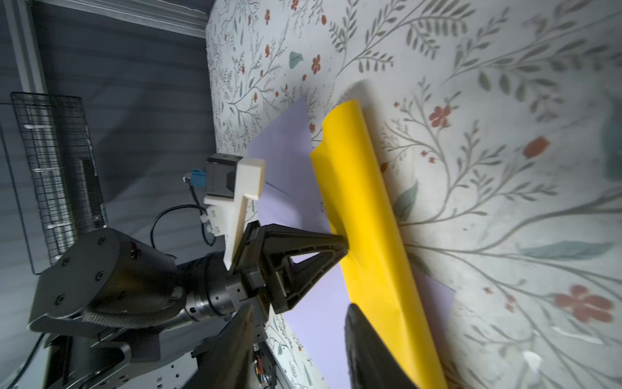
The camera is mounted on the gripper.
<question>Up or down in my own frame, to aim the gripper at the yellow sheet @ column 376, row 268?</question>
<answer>down</answer>
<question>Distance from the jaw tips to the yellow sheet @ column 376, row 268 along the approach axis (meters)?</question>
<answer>approx. 0.062m</answer>
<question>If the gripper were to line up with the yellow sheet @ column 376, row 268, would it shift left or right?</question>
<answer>right</answer>
